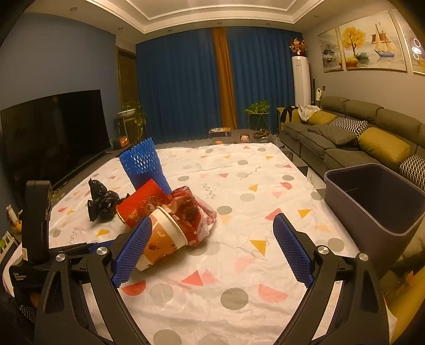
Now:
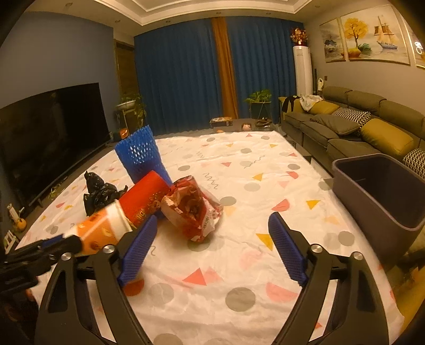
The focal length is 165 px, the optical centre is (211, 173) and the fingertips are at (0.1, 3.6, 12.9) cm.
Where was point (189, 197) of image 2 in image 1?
[185, 206]
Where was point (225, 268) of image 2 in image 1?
[221, 271]
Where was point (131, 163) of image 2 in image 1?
[134, 172]
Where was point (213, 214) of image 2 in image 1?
[207, 221]
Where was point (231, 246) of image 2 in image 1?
[226, 251]
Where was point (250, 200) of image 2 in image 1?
[244, 209]
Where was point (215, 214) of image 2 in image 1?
[209, 221]
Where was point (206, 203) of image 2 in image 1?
[201, 211]
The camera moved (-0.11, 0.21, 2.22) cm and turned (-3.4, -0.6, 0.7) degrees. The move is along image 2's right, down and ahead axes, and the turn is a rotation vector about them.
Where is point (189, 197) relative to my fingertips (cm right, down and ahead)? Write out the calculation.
Same point in image 1: (185, 206)
Lens distortion: small
With the camera's turn undone = (185, 206) rotated by (3.4, 0.6, -0.7) degrees = (187, 196)
Parallax in x = 187 - 189 = -2 px, too small to triangulate
Depth: about 21.1 cm
Right of the camera = (x - centre x) * depth / focal length = (189 - 211) * 21.1 / 165 = -2.8 cm
Down from the camera = (y - centre y) * depth / focal length = (197 - 173) * 21.1 / 165 = 3.1 cm
Offset = (right, down, depth) - fingertips = (-2.8, 3.1, 21.1) - (0.1, 3.6, 12.9) = (-2.9, -0.5, 8.2) cm
Between the fingers? no
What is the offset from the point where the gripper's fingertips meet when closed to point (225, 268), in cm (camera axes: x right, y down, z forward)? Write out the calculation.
Same point in image 1: (221, 271)
Lens distortion: too large to triangulate
Depth: about 17.9 cm
Right of the camera: about 1.7 cm
Down from the camera: about 11.8 cm
Offset = (right, down, depth) - fingertips = (1.7, 11.8, 17.9) - (0.1, 3.6, 12.9) = (1.6, 8.2, 5.0) cm
Between the fingers? no
